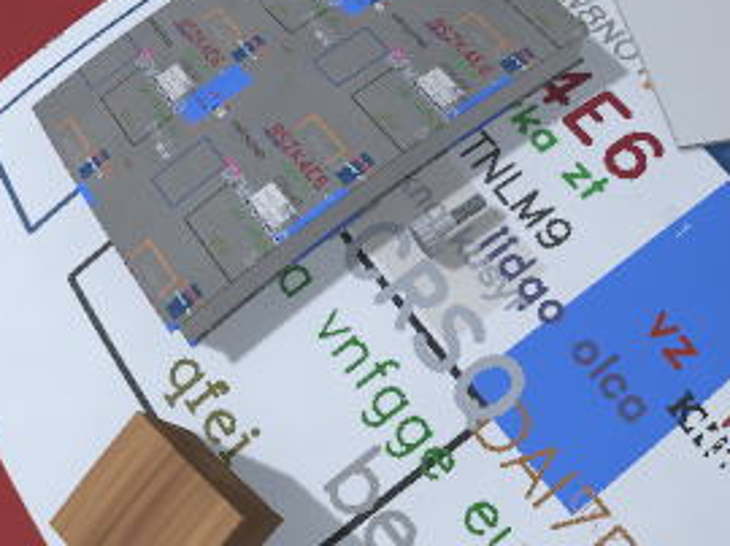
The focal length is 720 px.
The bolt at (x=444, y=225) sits 0.252m from the camera.
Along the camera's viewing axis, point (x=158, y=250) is 0.252m out.
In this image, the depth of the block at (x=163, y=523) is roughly 0.194m.
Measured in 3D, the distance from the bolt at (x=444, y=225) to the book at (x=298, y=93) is 0.075m.
